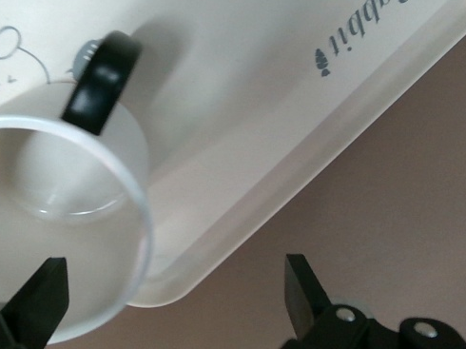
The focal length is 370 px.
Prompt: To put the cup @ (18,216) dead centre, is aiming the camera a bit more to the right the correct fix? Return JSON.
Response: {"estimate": "no"}

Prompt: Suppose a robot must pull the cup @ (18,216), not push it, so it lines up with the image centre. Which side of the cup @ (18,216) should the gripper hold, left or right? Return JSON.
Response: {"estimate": "right"}

